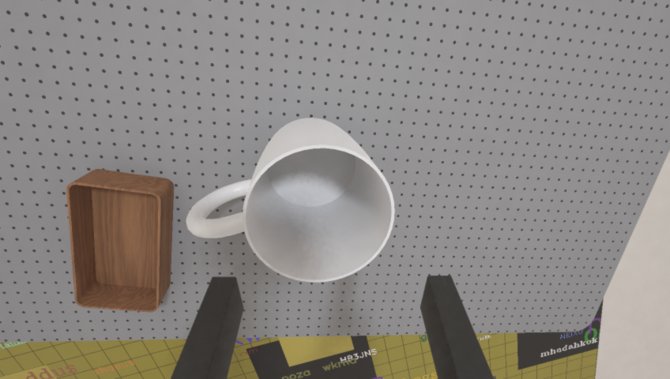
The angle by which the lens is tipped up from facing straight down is 22°.
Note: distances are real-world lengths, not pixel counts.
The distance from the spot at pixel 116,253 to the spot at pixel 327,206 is 6.4 inches.
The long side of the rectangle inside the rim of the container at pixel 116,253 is 3.6 inches.
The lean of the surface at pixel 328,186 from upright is 90°.
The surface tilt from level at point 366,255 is 89°.
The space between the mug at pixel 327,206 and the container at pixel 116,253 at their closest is 1.1 inches.
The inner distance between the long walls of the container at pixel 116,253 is 2.0 inches.
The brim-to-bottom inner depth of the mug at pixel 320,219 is 3.4 inches.
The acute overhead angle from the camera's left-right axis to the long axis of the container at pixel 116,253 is 79°.
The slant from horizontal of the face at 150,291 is 88°.
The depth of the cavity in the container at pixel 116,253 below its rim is 1.0 inches.
